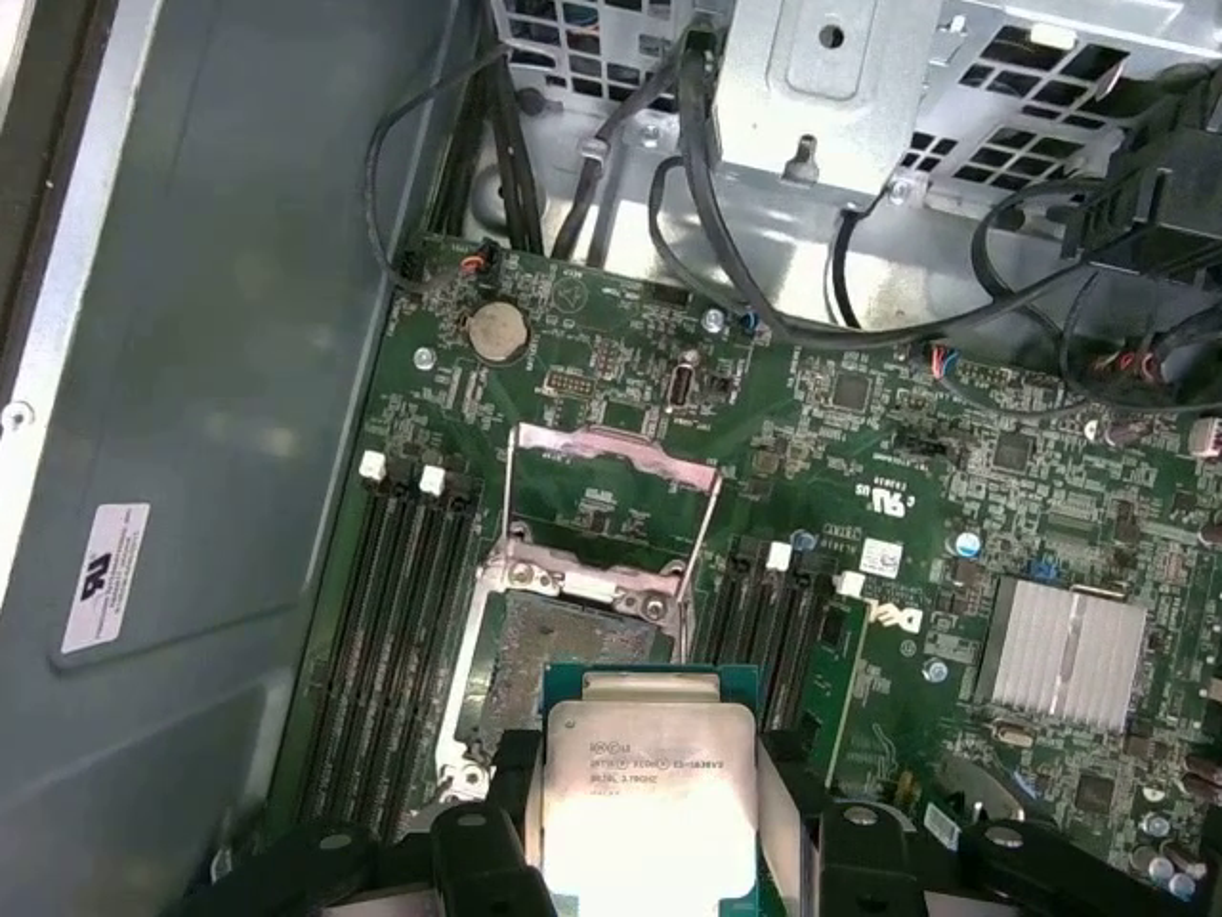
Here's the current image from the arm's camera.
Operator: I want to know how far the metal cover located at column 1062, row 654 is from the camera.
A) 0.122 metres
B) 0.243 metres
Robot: B
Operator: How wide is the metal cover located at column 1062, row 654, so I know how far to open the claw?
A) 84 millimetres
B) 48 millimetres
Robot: B
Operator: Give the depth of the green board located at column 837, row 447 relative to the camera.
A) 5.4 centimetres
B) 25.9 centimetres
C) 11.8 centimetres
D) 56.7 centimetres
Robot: B
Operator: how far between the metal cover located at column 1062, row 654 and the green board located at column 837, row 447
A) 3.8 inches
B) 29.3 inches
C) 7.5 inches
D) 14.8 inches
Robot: A
